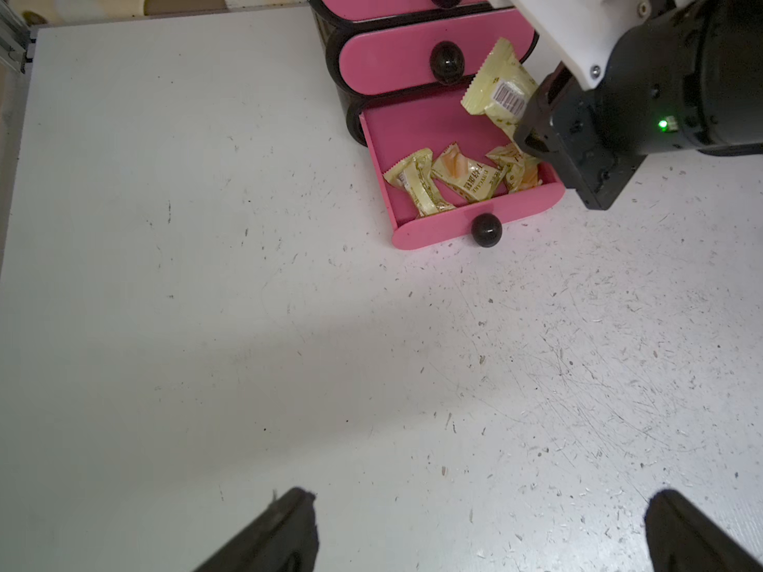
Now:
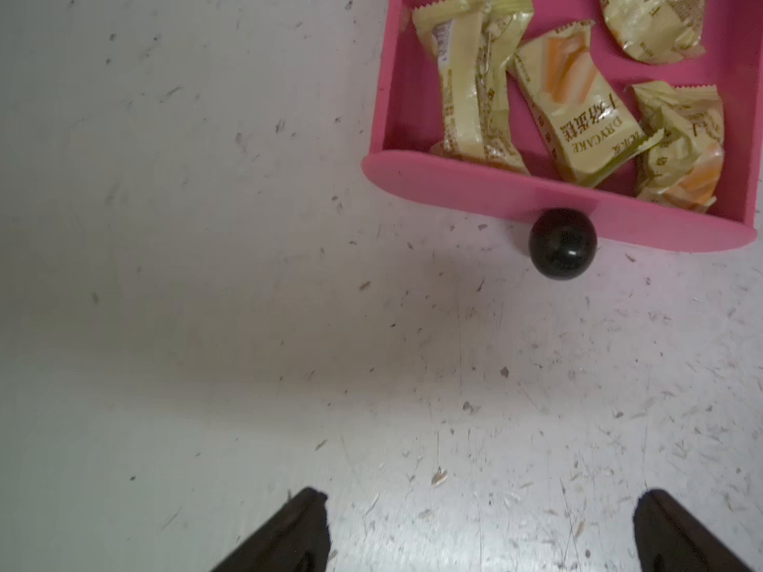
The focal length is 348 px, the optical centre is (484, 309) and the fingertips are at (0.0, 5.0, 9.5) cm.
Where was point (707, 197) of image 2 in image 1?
[537, 181]
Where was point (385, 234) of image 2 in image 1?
[409, 269]
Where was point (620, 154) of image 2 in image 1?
[493, 183]
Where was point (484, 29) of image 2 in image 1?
[417, 167]
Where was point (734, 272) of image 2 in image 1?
[577, 206]
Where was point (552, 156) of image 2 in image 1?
[466, 199]
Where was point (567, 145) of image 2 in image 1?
[470, 191]
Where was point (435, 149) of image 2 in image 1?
[418, 217]
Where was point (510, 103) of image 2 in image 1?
[438, 188]
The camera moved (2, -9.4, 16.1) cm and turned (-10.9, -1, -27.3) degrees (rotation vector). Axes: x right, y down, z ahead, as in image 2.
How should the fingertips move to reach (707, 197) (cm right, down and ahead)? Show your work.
Same point in image 1: (537, 181)
Lens distortion: small, but non-square pixels can throw off triangulation
Depth by eye ≈ 15.9 cm
Right of the camera ≈ 10.2 cm
Down from the camera ≈ -4.8 cm
Offset = (right, down, depth) - fingertips = (10.2, -4.8, 15.9) - (0.0, 5.0, 9.5) = (10.2, -9.8, 6.4) cm
Would closing now pinch that exact spot? no
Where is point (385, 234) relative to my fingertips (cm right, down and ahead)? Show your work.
Same point in image 1: (409, 269)
Lens distortion: small
Without the rotation = (409, 269) rotated by (10.9, 1, 27.3) degrees = (455, 172)
Shift in x = 455 - 385 = 70 px
Pixels from centre = 455 - 484 = -29 px
Depth = (focal length × move right - pixels from centre × move ahead) / shift = (348 × 2 - (-29) × 16.1) / 70 = (696 - (-466.9)) / 70 = 1162.9 / 70 = 16.6 cm
Right of the camera ≈ -4.7 cm
Down from the camera ≈ -3.3 cm
Offset = (right, down, depth) - fingertips = (-4.7, -3.3, 16.6) - (0.0, 5.0, 9.5) = (-4.7, -8.3, 7.1) cm
Would closing now pinch that exact spot? no
